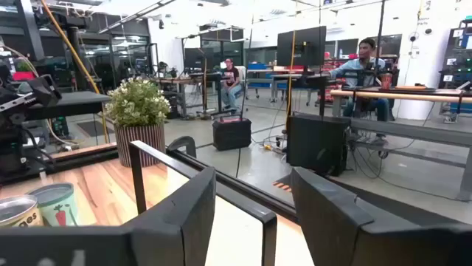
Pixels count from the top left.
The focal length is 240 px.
In gripper coordinates, the offset from the fingertips to the teal can at x=54, y=195 is 28 cm left, 16 cm down and 21 cm forward.
